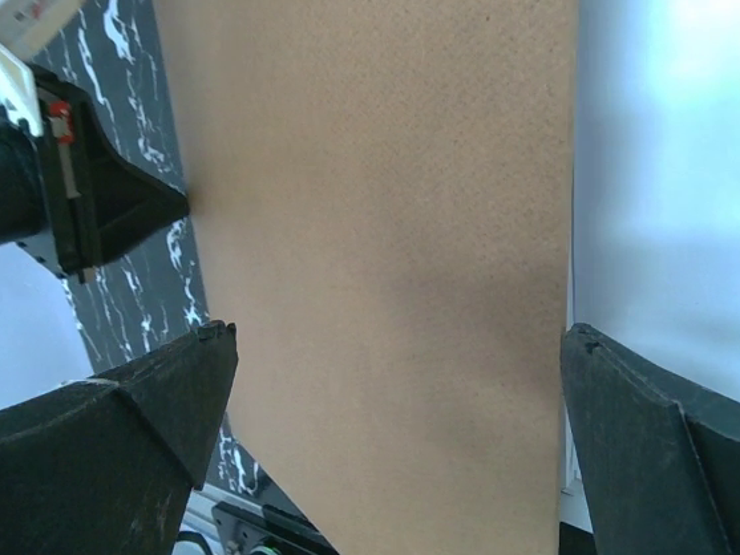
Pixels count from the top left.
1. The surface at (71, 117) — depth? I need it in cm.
28.2 cm
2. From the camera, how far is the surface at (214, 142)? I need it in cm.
33.4 cm
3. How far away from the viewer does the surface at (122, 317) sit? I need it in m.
0.531 m
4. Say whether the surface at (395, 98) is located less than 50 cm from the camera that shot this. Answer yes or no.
yes
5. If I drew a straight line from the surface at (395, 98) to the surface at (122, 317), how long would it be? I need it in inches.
16.2 in
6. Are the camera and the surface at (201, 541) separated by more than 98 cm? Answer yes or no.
no
